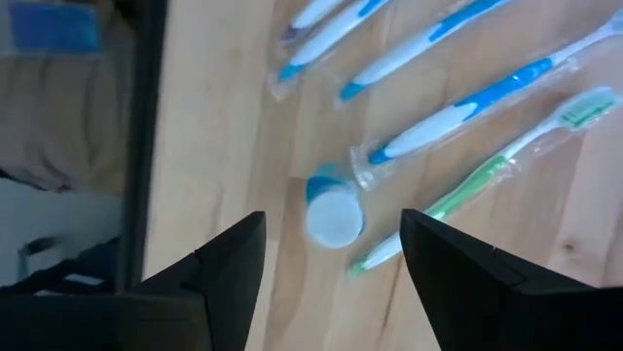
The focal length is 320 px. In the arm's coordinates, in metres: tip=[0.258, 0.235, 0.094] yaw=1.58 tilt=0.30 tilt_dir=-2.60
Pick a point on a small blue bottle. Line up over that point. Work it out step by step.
Small blue bottle: pixel (333, 212)
Going straight down, the gripper lands at: (342, 216)
Gap right in the image: about -0.004 m
Gap up in the image: about 0.002 m
Image right, in the arm's axes = (cos(yaw), sin(yaw)) = (cos(1.58), sin(1.58)) = (-0.009, 1.000)
Image up, in the arm's axes = (-sin(yaw), cos(yaw)) = (-1.000, -0.009)
Move = gap right * image right + gap up * image up = -0.004 * (-0.009, 1.000) + 0.002 * (-1.000, -0.009) = (-0.002, -0.004) m
Goal = tip + move = (0.258, 0.235) + (-0.002, -0.004) = (0.256, 0.231) m
Distance to move = sqrt((-0.002)^2 + (-0.004)^2) = 0.004 m
Already lined up (within 0.02 m)? 0.004 < 0.02, so yes
